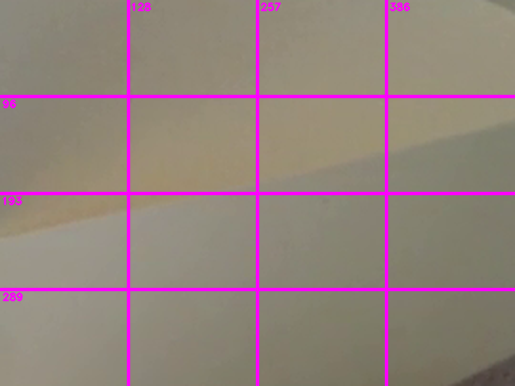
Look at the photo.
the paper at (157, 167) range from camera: 7.4 cm
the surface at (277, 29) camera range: 6.5 cm
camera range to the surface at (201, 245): 7.6 cm
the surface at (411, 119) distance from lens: 6.5 cm
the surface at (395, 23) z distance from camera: 6.2 cm
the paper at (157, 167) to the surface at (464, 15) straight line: 3.1 cm
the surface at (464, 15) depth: 6.1 cm
